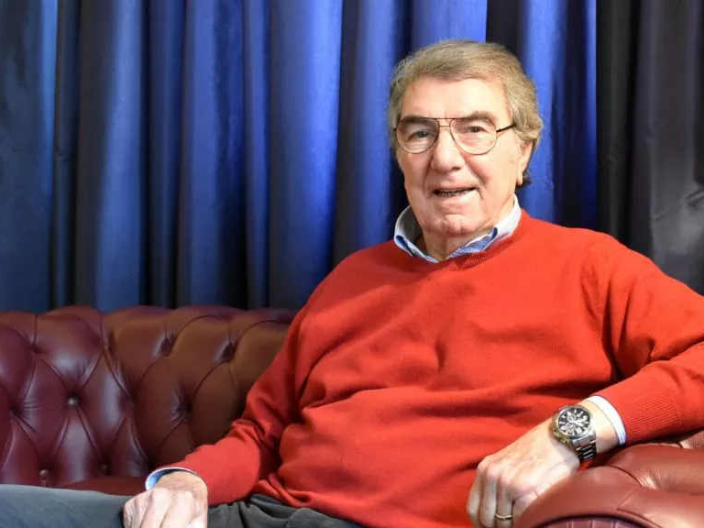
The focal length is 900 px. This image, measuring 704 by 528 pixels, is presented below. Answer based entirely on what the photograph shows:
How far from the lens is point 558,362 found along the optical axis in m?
1.44

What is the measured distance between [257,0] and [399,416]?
117cm

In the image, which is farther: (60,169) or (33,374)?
(60,169)

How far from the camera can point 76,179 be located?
2429 mm

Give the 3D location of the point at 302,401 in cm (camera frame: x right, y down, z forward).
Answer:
(-9, 25, 166)

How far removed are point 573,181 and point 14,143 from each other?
4.95ft

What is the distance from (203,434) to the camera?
1902mm

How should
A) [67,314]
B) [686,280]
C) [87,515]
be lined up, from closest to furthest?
[87,515] < [686,280] < [67,314]

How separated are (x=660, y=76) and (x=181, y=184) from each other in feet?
3.81

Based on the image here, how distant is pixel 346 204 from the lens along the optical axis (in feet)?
6.73

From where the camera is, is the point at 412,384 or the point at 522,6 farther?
the point at 522,6

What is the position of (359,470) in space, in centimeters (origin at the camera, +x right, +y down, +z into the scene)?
(1, 33, 145)

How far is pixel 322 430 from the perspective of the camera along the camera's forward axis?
153 centimetres

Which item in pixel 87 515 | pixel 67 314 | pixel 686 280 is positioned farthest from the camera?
pixel 67 314

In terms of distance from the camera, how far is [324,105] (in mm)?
2127

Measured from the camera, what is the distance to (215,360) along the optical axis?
194 centimetres

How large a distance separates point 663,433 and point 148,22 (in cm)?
171

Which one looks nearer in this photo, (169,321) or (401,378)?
(401,378)

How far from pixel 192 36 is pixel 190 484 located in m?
1.21

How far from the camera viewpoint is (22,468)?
1.89 meters

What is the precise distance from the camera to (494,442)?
4.66ft

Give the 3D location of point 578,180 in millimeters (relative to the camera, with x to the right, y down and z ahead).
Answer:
(482, -178, 1909)

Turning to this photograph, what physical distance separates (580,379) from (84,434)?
43.7 inches
